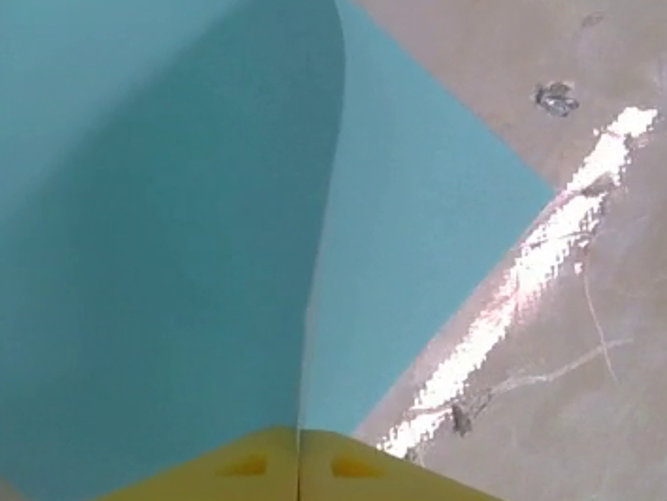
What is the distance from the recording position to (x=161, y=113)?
0.388ft

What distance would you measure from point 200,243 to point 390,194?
0.033 m

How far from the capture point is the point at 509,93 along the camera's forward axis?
0.426 ft

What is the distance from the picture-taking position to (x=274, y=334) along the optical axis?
126 mm

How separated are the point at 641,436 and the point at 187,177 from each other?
95 millimetres

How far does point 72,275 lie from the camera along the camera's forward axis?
118mm

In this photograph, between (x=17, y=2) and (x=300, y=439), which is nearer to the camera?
(x=300, y=439)

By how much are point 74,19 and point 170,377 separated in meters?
0.060

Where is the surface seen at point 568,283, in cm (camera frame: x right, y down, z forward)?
(4.2, 0.6, 13.6)

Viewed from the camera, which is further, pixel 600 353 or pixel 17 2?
pixel 600 353

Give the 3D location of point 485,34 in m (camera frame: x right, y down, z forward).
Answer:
(0.026, -0.037, 0.128)

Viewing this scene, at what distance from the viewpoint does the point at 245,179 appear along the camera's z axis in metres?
0.122

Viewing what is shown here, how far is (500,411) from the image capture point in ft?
0.444

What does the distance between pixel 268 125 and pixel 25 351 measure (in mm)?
54

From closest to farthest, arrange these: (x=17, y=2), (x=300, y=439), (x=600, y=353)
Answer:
(x=300, y=439) < (x=17, y=2) < (x=600, y=353)

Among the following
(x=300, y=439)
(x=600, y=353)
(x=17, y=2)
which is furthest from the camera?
(x=600, y=353)

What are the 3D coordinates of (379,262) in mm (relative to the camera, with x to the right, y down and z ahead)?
(8, 2, 128)

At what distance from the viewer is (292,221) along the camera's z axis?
12.4 cm

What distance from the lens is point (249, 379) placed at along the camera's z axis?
12.6cm

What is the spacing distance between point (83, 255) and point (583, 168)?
0.287ft

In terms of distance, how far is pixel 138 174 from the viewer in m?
0.118
